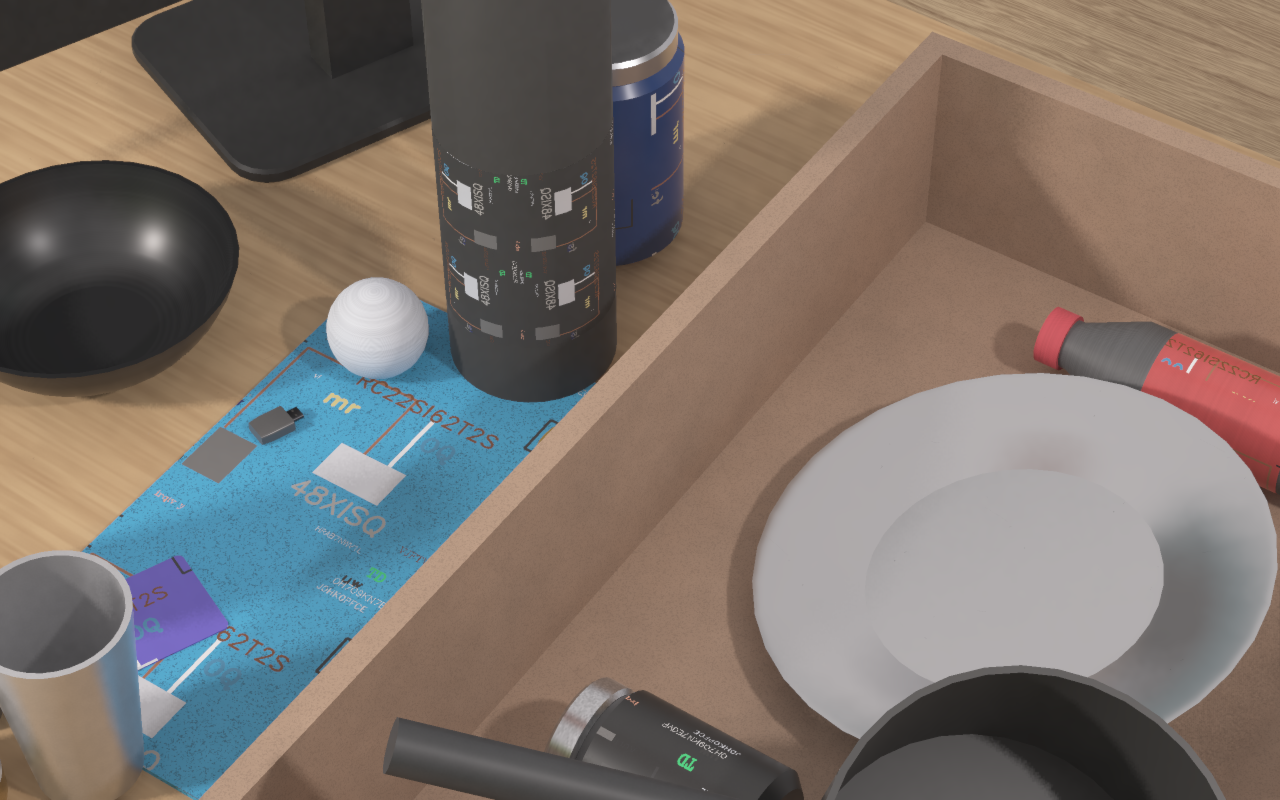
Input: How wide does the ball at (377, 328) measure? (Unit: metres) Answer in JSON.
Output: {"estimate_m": 0.05}
